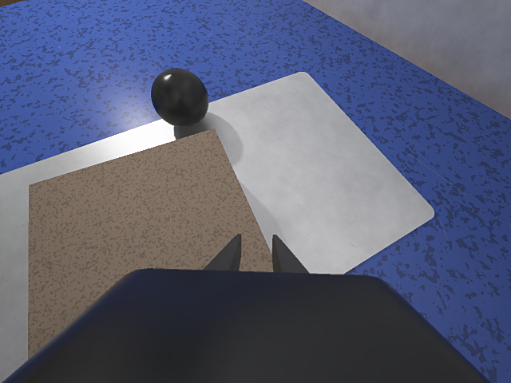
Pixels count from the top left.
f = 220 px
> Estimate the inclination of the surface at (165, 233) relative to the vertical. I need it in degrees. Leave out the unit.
90
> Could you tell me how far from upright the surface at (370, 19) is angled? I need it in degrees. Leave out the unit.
0
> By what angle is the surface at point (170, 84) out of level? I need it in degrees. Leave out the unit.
24
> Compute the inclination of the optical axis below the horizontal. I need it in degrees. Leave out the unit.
64
